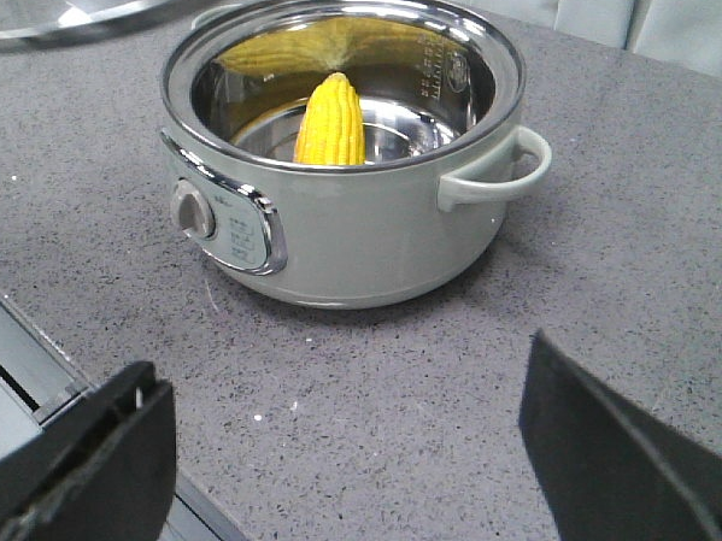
left shift needed to align gripper with the pot at 373,234? True or false?
false
Give the distance from the end effector fingertips to the corn at 329,140. Measure in inches. Answer in a sentence.
The gap between the jaw tips and the corn at 329,140 is about 12.3 inches.
